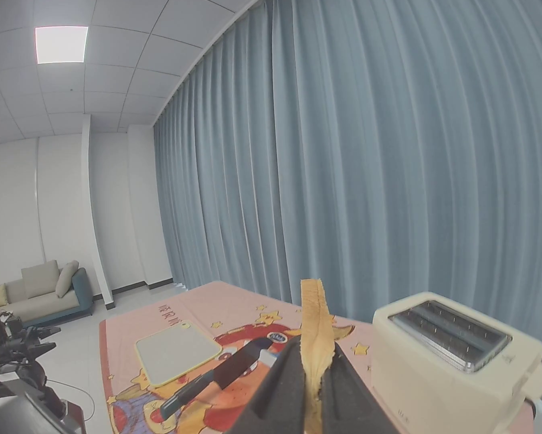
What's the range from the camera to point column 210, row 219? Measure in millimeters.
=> approximately 2077 mm
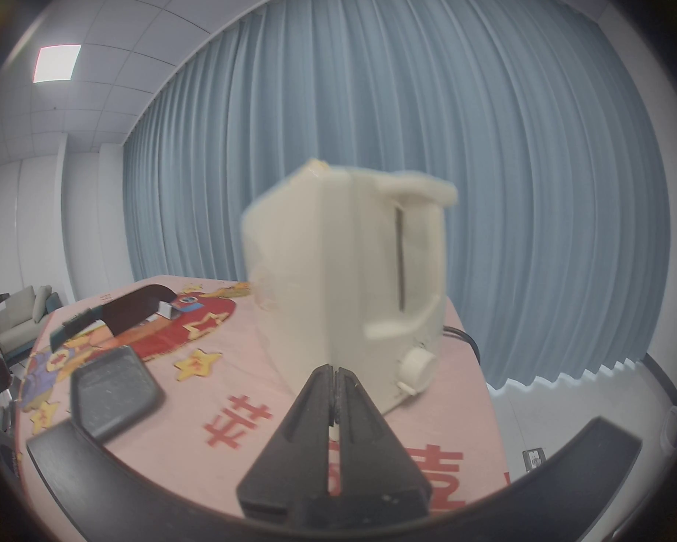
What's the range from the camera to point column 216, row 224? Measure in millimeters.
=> approximately 1159 mm
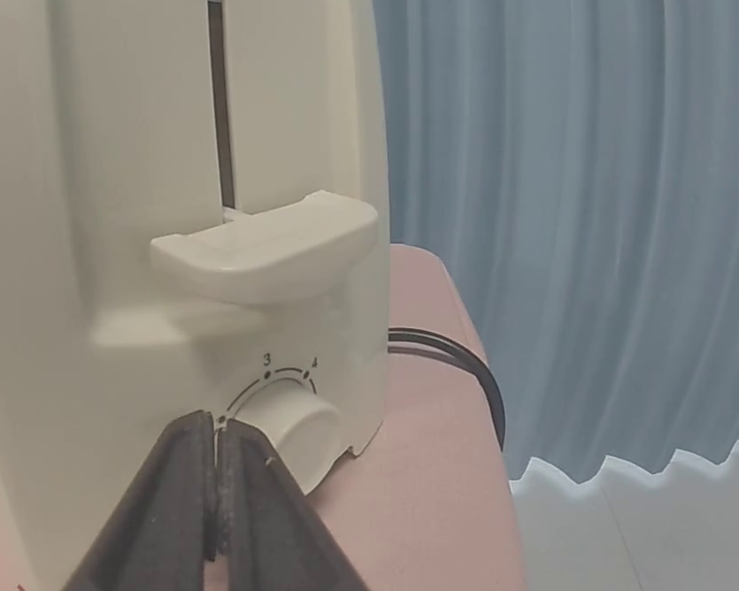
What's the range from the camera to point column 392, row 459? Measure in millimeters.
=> approximately 165 mm
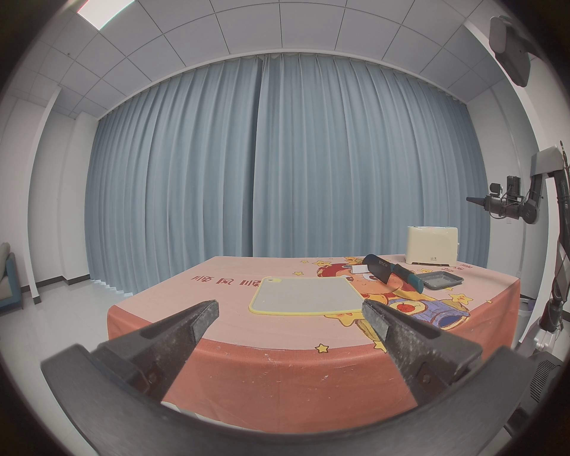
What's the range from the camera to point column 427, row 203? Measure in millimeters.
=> approximately 1183 mm
